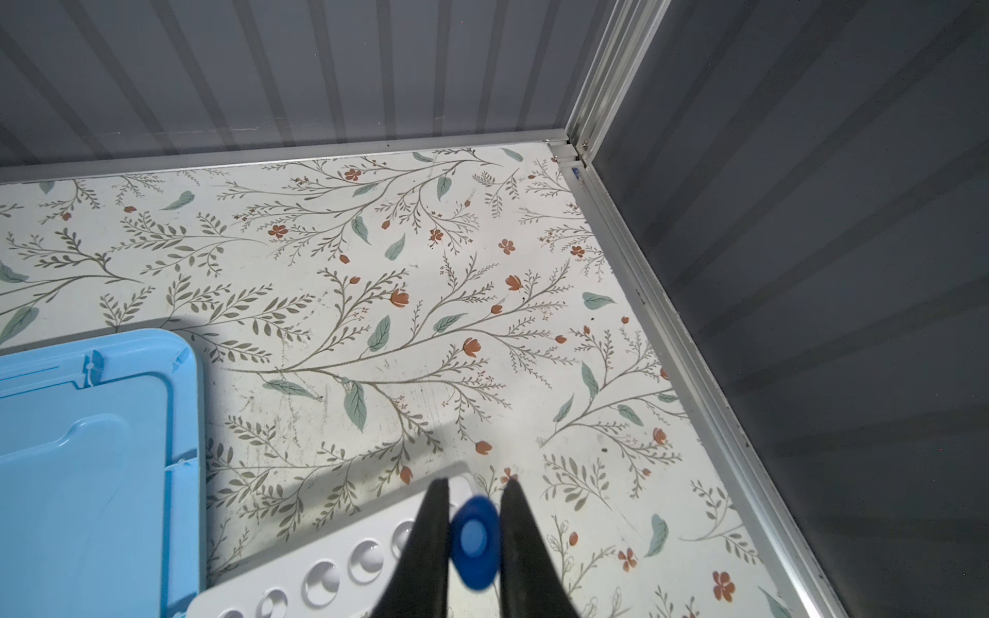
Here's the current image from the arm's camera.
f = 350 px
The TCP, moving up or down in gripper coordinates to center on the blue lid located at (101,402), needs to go 7 cm down.
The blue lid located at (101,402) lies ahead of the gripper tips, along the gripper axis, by 12 cm.
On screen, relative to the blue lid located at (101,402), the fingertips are lower.
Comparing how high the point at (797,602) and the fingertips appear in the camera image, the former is lower.
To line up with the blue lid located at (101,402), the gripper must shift left.
